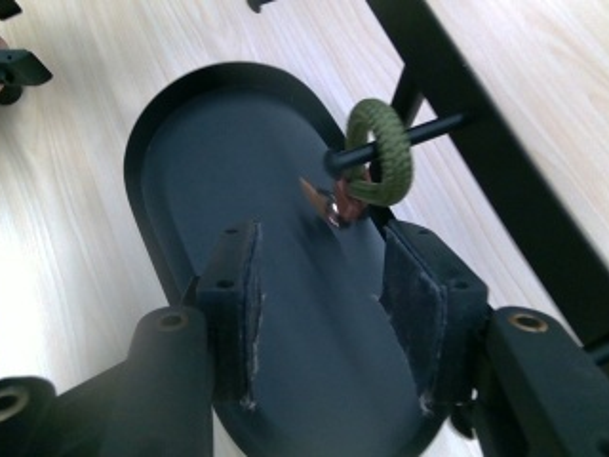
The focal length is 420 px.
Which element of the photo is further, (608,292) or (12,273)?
(12,273)

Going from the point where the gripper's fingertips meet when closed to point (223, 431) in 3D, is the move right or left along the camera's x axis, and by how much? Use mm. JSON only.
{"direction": "left", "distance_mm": 56}

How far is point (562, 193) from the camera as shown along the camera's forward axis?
308 mm

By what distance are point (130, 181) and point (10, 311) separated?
0.127 meters

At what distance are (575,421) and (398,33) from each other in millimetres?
120

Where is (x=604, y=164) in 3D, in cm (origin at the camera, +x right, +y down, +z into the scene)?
(22.1, -4.7, 31.3)

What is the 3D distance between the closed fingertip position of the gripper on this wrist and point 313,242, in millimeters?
183

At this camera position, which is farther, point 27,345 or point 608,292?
point 27,345

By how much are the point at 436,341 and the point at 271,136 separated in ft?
0.868

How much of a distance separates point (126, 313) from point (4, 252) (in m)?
0.108

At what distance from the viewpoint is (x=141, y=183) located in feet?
0.981

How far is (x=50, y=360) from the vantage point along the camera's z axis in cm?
27.6

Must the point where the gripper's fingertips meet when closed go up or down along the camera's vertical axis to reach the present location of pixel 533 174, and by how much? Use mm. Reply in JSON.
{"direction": "up", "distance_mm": 19}

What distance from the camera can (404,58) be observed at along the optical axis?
5.34 inches

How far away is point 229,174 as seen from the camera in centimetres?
31.2

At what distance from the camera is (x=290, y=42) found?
345 mm

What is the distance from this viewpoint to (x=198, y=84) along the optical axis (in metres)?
0.312

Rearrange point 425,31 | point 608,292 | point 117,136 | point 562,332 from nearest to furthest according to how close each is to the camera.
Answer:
point 562,332 → point 608,292 → point 425,31 → point 117,136

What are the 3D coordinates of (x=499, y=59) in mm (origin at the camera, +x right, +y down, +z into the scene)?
(156, -135, 337)

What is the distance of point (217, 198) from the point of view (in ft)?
1.004

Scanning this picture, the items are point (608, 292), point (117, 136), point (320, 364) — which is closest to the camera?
point (608, 292)

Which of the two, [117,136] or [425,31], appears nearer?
[425,31]

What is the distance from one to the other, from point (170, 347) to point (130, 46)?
35.1 cm

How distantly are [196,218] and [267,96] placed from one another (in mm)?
111

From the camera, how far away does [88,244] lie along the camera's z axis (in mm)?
297

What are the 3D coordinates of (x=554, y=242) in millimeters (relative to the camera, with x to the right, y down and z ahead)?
(60, 3, 102)

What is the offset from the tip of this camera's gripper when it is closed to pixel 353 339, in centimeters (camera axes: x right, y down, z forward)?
(2.8, 6.8, 16.5)
